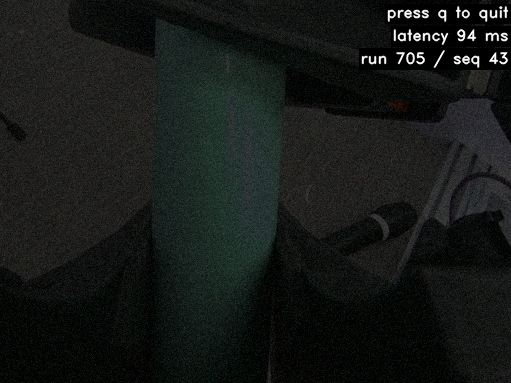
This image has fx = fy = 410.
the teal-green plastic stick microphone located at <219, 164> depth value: 3.6 inches
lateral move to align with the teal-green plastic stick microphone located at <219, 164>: Right 0.1 inches
